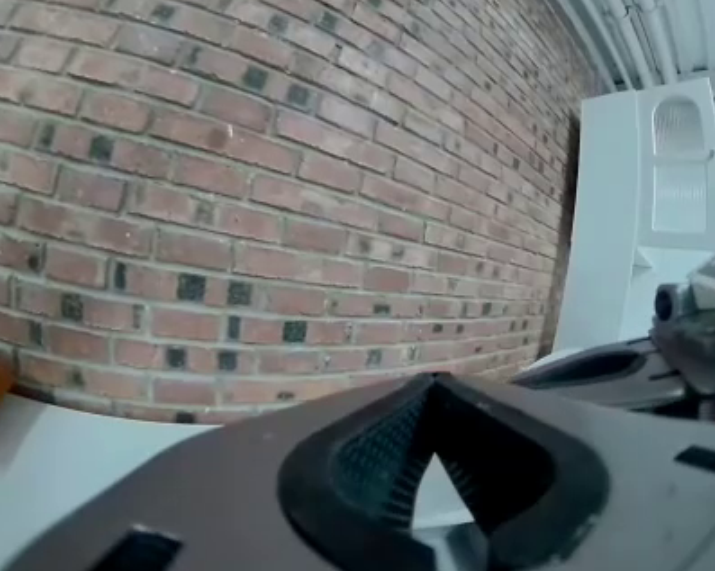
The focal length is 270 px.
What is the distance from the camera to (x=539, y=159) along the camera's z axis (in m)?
0.739

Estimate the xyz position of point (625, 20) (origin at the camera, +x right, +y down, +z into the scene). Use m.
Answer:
(1.269, -1.314, 0.521)

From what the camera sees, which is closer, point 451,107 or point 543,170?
point 451,107

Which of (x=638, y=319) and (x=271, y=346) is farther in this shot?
(x=638, y=319)

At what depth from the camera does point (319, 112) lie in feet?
1.423

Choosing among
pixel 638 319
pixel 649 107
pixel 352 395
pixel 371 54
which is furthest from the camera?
pixel 638 319

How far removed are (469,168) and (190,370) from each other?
0.733m

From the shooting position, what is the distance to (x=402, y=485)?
87 millimetres

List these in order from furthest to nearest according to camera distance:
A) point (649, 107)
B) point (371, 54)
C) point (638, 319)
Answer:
1. point (638, 319)
2. point (649, 107)
3. point (371, 54)

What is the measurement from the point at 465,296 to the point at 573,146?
0.931 m

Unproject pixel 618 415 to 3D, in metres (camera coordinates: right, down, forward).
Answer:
(0.070, 0.041, 0.052)

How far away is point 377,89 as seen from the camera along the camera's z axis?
46.4 cm

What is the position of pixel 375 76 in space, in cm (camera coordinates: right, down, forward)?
(1.7, -41.8, 45.4)

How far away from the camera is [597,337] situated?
2.353ft

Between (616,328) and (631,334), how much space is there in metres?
0.730

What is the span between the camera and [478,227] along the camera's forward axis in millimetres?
660

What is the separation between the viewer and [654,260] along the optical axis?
3.028 ft

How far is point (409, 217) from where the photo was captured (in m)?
0.561

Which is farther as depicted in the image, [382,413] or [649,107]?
[649,107]

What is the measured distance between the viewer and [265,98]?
39.3cm

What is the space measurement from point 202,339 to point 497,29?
1118 mm

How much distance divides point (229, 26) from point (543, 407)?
601 millimetres

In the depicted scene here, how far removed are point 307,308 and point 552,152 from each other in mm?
1014
